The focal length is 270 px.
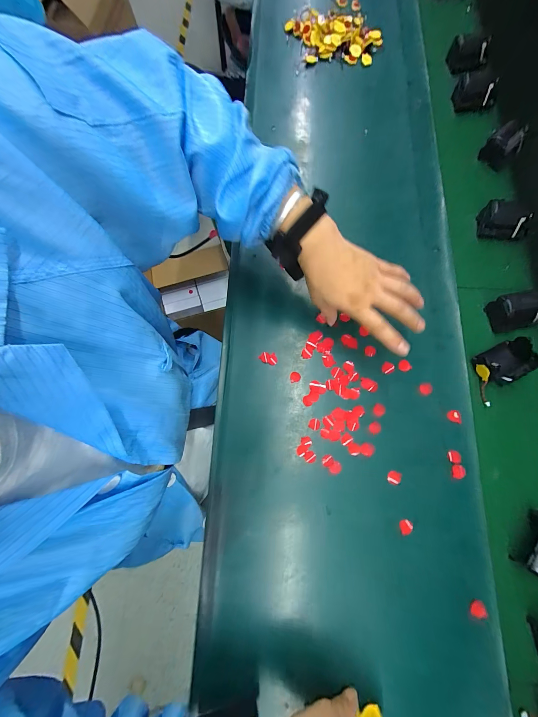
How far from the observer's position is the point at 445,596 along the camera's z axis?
0.328 m

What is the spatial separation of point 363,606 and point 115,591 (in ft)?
3.460

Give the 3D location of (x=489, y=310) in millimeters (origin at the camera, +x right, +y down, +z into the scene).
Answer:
(334, -73, 406)

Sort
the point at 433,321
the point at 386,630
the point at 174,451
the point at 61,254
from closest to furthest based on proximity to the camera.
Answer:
the point at 61,254
the point at 174,451
the point at 386,630
the point at 433,321

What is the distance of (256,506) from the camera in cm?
35.4

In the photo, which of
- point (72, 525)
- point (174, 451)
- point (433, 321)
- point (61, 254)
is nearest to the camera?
point (61, 254)

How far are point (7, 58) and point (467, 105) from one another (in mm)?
710

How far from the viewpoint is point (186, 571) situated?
1.001m

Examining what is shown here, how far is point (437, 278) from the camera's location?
1.419 ft

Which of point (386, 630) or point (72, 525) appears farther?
point (386, 630)

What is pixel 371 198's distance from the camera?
51.5 cm

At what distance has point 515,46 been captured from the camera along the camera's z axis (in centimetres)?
81.4

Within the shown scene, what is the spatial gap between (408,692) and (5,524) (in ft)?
1.470

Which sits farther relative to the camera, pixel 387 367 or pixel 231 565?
pixel 387 367

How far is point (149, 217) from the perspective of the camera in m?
0.237

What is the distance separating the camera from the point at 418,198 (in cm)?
46.9

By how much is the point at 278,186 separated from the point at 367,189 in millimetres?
350

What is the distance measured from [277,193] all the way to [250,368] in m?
0.225

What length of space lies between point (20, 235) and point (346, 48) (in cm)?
74.8

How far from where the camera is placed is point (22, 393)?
161mm

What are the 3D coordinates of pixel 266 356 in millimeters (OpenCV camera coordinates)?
(-4, -3, 401)

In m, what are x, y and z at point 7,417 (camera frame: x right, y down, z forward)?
(-0.166, 0.037, 0.171)

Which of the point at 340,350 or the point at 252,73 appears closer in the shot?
the point at 340,350
